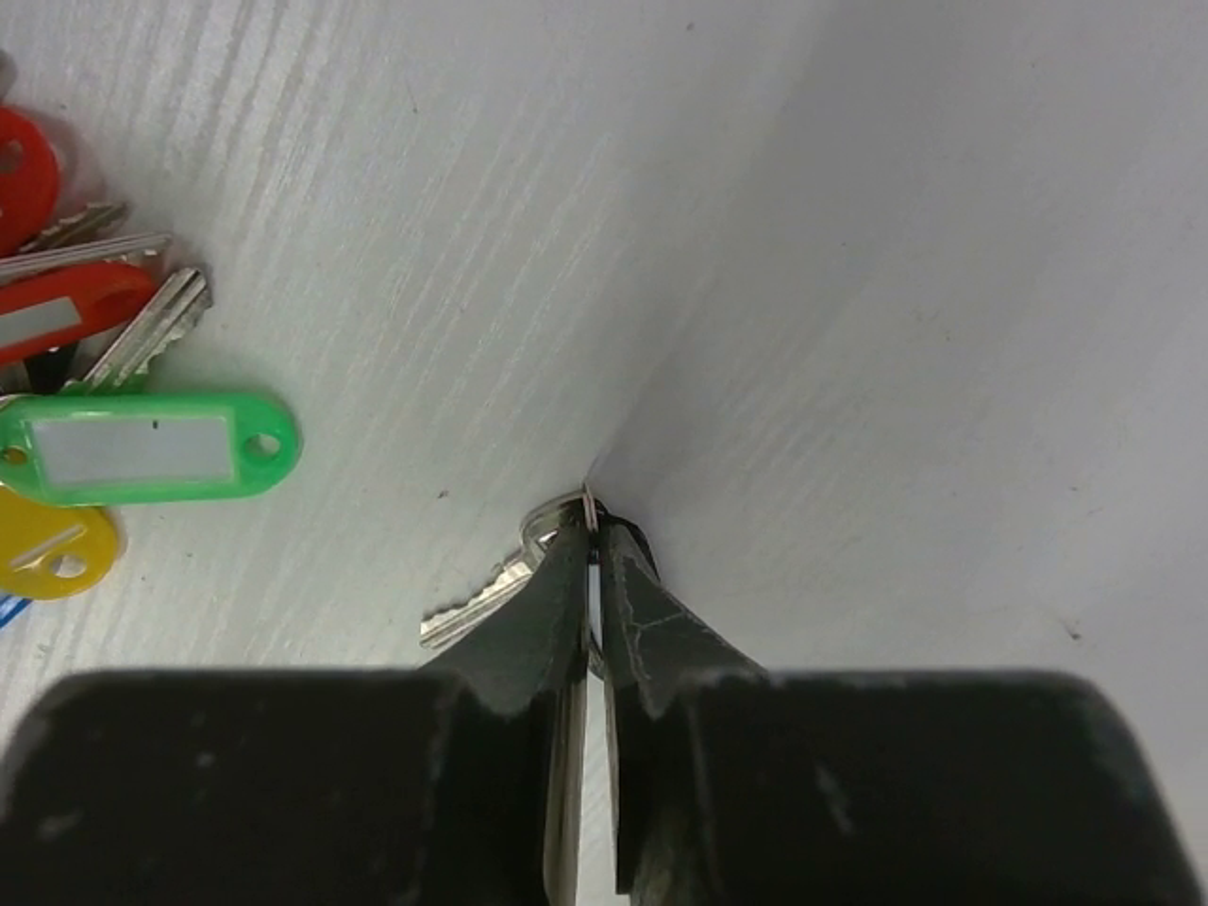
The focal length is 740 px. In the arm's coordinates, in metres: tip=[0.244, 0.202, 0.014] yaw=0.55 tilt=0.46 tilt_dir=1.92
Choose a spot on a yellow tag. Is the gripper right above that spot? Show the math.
Yellow tag: at (57, 552)
Going straight down, the gripper lands at: (592, 523)
Offset right in the image ≈ -0.103 m
Offset up in the image ≈ 0.002 m
Image right, in the arm's axes = (cos(yaw), sin(yaw)) = (cos(0.55), sin(0.55)) = (0.853, 0.523)
Image up, in the arm's axes = (-sin(yaw), cos(yaw)) = (-0.523, 0.853)
Move = offset right × image right + offset up × image up = -0.103 × (0.853, 0.523) + 0.002 × (-0.523, 0.853) = (-0.089, -0.052) m
Goal = tip + move = (0.244, 0.202) + (-0.089, -0.052) = (0.155, 0.150) m
Distance to move = √((-0.089)² + (-0.052)²) = 0.103 m
Lined up (within 0.02 m)? 0.103 ≥ 0.02, so no
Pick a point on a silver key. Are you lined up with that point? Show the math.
Silver key: at (182, 301)
Going straight down, the gripper lands at: (592, 523)
Offset right in the image ≈ -0.071 m
Offset up in the image ≈ 0.049 m
Image right, in the arm's axes = (cos(yaw), sin(yaw)) = (cos(0.55), sin(0.55)) = (0.853, 0.523)
Image up, in the arm's axes = (-sin(yaw), cos(yaw)) = (-0.523, 0.853)
Move = offset right × image right + offset up × image up = -0.071 × (0.853, 0.523) + 0.049 × (-0.523, 0.853) = (-0.086, 0.005) m
Goal = tip + move = (0.244, 0.202) + (-0.086, 0.005) = (0.158, 0.207) m
Distance to move = √((-0.086)² + 0.005²) = 0.086 m
Lined up (within 0.02 m)? 0.086 ≥ 0.02, so no
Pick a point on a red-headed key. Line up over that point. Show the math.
Red-headed key: at (51, 310)
Going straight down, the gripper lands at: (592, 523)
Offset right in the image ≈ -0.086 m
Offset up in the image ≈ 0.051 m
Image right, in the arm's axes = (cos(yaw), sin(yaw)) = (cos(0.55), sin(0.55)) = (0.853, 0.523)
Image up, in the arm's axes = (-sin(yaw), cos(yaw)) = (-0.523, 0.853)
Move = offset right × image right + offset up × image up = -0.086 × (0.853, 0.523) + 0.051 × (-0.523, 0.853) = (-0.100, -0.001) m
Goal = tip + move = (0.244, 0.202) + (-0.100, -0.001) = (0.144, 0.201) m
Distance to move = √((-0.100)² + (-0.001)²) = 0.100 m
Lined up before moving (within 0.02 m)? 0.100 ≥ 0.02, so no
